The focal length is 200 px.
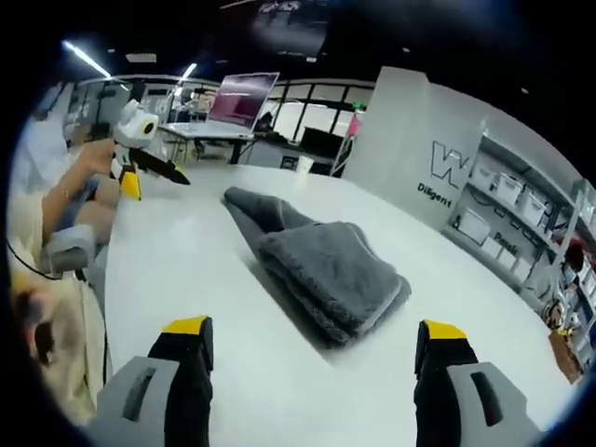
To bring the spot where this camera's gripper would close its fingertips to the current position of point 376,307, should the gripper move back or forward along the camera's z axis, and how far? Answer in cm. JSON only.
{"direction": "forward", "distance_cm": 5.7}

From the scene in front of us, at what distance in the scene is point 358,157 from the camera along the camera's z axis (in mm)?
2749

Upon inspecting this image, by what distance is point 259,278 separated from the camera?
0.236 metres

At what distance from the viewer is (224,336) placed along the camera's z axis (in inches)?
5.88

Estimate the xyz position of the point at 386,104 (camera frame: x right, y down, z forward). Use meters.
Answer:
(1.137, -1.883, 2.301)

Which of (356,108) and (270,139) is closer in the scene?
(270,139)

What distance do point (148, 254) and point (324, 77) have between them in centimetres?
472.5

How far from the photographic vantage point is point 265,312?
19.3cm

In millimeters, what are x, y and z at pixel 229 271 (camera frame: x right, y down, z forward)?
(-98, 48, 227)

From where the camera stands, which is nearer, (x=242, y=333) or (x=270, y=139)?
(x=242, y=333)

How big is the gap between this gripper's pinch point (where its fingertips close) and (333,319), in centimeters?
5.3

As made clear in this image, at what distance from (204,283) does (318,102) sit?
4805 millimetres

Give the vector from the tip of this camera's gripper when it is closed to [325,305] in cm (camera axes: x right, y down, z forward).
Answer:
(0.5, 1.5, 5.2)

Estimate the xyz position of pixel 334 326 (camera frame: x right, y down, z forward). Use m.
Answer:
(0.024, 0.087, 0.167)

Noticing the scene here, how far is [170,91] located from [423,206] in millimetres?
6576

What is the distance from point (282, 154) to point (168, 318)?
7.713 feet

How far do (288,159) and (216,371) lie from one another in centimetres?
243.2

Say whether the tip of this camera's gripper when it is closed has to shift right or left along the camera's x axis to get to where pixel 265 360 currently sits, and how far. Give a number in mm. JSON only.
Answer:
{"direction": "left", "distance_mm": 49}

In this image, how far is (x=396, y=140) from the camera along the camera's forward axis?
93.90 inches

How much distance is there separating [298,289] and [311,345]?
0.201ft

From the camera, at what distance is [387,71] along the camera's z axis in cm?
208.2

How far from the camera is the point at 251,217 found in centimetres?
33.4

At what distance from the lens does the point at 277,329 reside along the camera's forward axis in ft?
0.588

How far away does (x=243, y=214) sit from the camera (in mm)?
342

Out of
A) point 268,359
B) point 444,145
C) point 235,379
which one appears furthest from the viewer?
point 444,145

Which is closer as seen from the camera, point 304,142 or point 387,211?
point 387,211

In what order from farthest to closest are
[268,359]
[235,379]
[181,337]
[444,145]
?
[444,145] > [268,359] > [235,379] > [181,337]
